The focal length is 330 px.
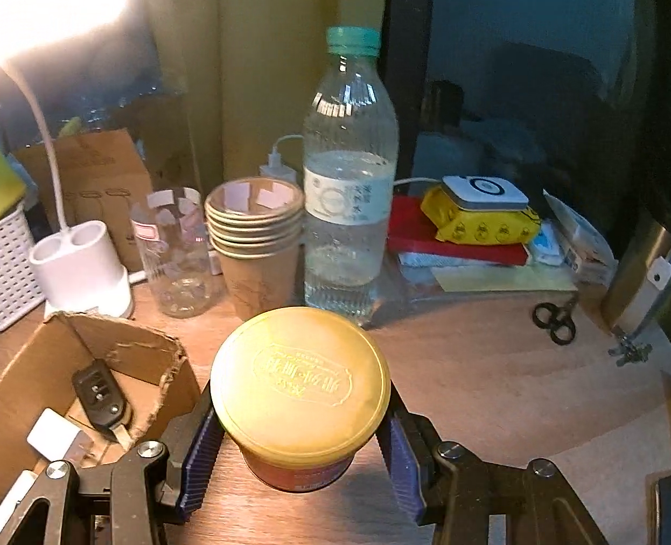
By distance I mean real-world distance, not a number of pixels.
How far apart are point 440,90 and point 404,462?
498mm

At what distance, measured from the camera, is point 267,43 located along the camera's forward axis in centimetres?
28.8

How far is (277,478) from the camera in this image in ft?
0.324

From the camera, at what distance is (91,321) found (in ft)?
0.608

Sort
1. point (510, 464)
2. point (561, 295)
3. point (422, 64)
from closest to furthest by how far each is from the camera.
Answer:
1. point (510, 464)
2. point (561, 295)
3. point (422, 64)

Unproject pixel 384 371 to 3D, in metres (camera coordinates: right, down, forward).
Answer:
(0.016, 0.031, 0.103)

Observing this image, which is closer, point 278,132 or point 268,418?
point 268,418

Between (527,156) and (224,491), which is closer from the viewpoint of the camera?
(224,491)

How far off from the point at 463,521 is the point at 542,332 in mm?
314

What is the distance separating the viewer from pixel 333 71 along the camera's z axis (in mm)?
180

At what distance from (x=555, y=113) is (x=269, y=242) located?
22.67 inches

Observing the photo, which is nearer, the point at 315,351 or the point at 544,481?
the point at 544,481

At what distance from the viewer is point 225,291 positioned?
31.3cm

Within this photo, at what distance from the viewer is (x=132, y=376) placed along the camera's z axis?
215 millimetres

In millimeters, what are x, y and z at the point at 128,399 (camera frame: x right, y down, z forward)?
(-154, 95, 201)

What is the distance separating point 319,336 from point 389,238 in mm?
254

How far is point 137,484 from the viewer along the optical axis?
0.054m

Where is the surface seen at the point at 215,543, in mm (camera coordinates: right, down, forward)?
(-67, 160, 138)

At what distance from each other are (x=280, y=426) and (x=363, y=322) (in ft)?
0.691

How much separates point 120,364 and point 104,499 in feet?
0.633

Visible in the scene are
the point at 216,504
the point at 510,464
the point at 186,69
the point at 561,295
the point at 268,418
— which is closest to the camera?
the point at 268,418

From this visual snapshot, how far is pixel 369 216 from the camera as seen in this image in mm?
216

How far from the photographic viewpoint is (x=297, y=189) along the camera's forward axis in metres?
0.245
